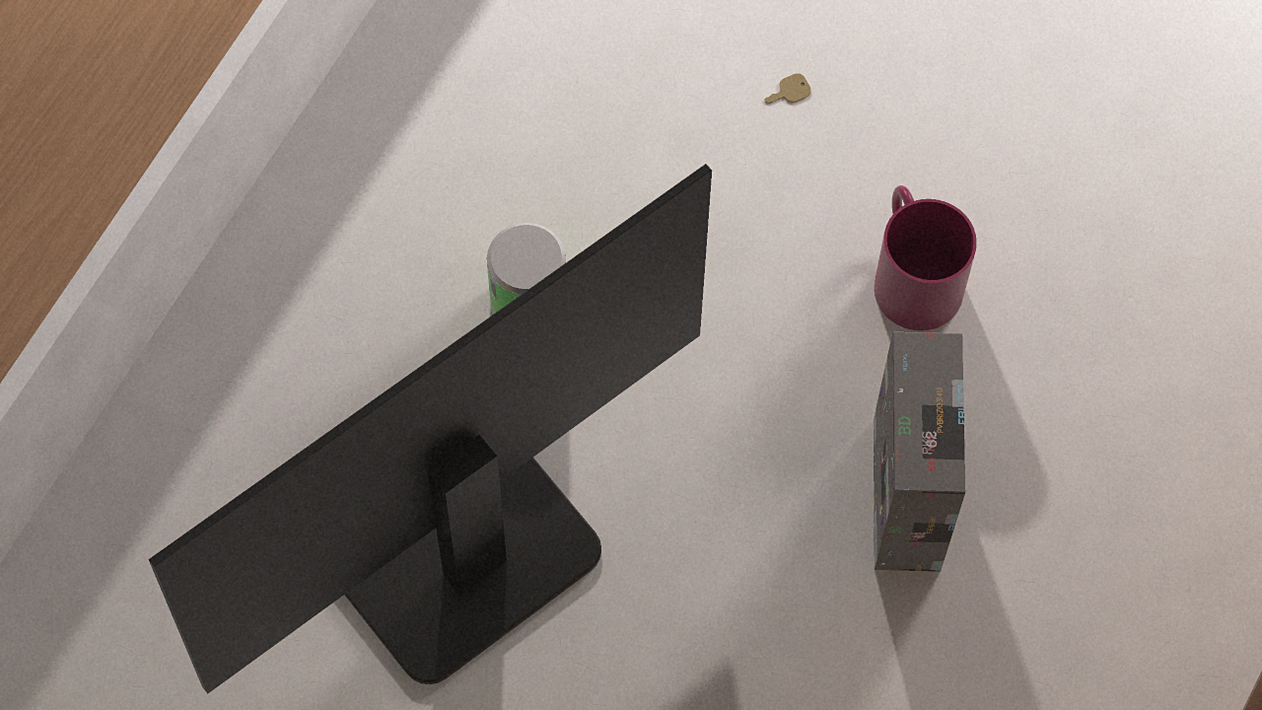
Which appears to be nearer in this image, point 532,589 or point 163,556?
point 163,556

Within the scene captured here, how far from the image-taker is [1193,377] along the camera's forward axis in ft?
9.53

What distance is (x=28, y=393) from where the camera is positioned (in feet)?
8.81

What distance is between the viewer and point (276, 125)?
2960mm

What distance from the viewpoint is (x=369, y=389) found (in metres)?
2.89

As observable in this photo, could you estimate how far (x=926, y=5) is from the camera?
3062 millimetres

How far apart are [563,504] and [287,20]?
524 mm

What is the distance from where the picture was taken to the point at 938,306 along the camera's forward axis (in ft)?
9.42

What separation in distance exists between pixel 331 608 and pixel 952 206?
0.69 m

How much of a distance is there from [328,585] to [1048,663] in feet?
2.21

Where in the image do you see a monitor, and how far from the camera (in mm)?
(449, 470), 2563 mm

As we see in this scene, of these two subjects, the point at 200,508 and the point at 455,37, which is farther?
the point at 455,37

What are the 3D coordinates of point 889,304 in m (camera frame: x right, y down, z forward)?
(0.248, -0.049, 2.899)

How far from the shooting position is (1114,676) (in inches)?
109.77

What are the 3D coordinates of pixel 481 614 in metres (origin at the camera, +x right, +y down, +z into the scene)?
(-0.138, 0.240, 2.796)

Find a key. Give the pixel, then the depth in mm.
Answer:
(791, 89), 3020 mm

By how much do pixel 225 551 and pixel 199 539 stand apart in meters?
0.06

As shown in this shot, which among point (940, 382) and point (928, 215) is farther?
point (928, 215)

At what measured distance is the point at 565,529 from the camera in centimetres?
283.0
